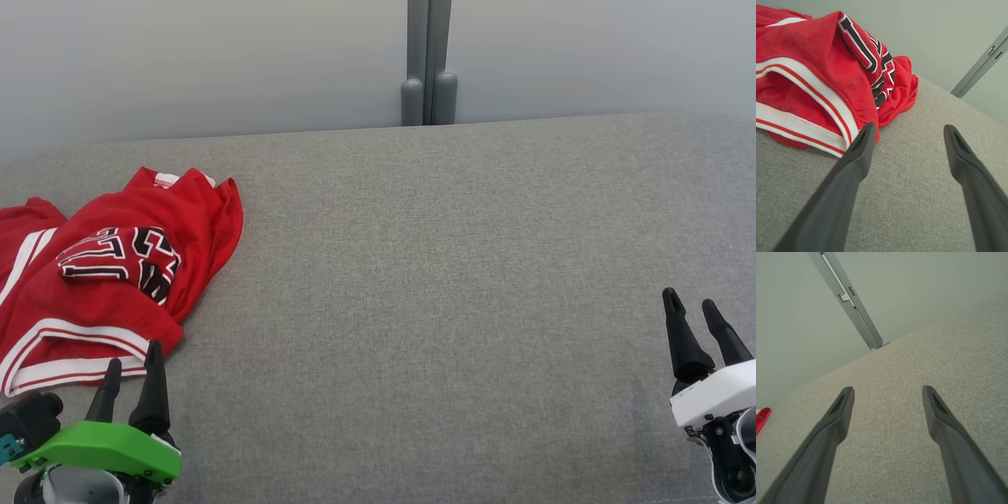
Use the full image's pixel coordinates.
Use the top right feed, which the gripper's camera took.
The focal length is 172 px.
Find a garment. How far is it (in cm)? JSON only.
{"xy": [786, 63], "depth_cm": 14.1}
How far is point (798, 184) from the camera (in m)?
0.154
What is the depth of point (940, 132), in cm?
29.7
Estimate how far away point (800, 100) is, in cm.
15.7
